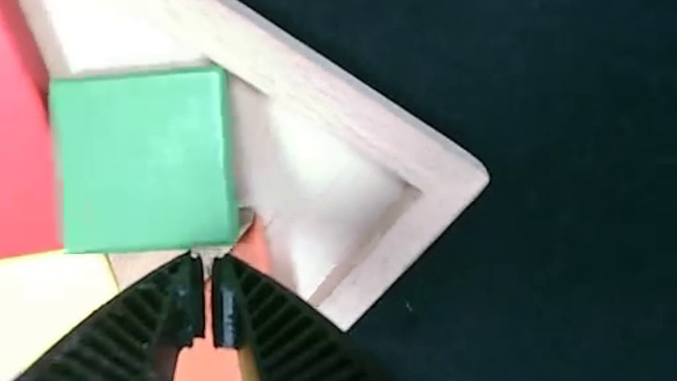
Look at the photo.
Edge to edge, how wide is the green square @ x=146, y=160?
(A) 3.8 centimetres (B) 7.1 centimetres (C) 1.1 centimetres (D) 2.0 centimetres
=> A
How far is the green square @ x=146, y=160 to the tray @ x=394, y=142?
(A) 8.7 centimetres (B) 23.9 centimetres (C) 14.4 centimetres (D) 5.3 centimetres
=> D
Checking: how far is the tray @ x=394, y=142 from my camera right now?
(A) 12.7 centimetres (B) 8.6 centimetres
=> A
